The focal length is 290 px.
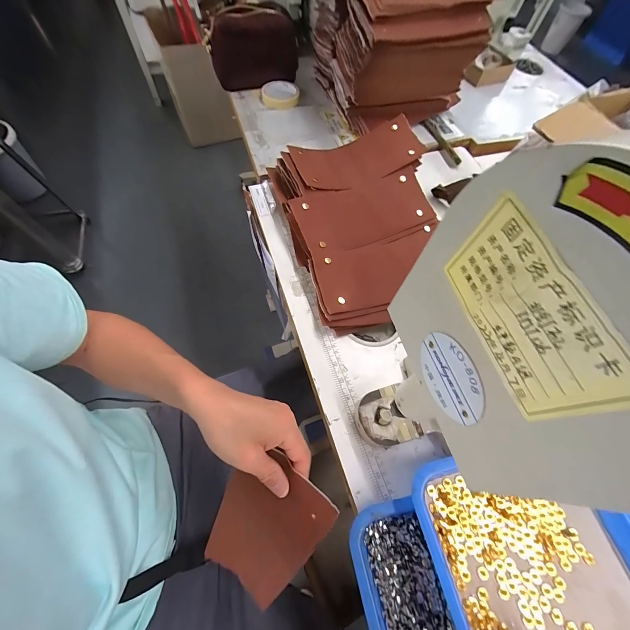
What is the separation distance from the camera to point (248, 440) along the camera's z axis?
27.5 cm

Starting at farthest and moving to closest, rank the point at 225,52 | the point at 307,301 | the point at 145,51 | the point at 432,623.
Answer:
the point at 145,51
the point at 225,52
the point at 307,301
the point at 432,623

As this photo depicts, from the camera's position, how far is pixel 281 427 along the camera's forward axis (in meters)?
0.283

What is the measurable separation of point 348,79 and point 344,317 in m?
0.477

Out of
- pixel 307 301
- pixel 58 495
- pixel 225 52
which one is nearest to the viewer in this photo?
pixel 58 495

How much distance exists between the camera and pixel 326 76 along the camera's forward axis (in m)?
0.687

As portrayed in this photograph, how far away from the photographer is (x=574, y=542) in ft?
1.027

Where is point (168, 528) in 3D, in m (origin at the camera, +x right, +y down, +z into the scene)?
(-0.210, 0.305, 0.414)

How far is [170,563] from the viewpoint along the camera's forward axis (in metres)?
0.398

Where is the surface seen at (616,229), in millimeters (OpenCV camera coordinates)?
(79, -22, 76)

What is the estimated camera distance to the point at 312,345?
1.459 feet

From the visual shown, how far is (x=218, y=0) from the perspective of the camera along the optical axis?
699mm

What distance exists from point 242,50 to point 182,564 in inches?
36.96

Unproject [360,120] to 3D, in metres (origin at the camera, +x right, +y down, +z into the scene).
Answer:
(0.101, -0.432, 0.642)

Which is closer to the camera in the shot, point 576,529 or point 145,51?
point 576,529

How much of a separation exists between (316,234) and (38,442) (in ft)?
1.342

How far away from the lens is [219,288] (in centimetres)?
177.6

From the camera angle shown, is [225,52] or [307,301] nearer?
[307,301]

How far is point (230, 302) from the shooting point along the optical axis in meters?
1.718

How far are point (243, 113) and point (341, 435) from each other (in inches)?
27.32

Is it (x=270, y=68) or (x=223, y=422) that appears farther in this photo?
(x=270, y=68)

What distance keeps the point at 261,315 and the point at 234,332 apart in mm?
211

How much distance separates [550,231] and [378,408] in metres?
0.321
